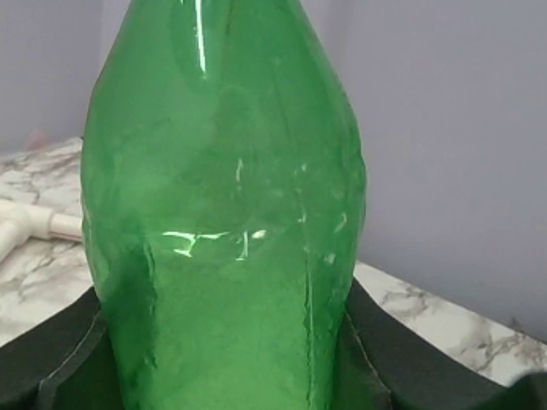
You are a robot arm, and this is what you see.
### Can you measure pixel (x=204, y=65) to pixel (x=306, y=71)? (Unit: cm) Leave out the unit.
1.7

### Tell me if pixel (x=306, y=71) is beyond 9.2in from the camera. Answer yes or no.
no

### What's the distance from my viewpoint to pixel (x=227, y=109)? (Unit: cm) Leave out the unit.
9.3

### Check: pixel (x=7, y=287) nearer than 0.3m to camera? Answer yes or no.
no

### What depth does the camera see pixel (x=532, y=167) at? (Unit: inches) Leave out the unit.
25.9

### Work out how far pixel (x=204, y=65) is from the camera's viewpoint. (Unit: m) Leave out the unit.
0.092

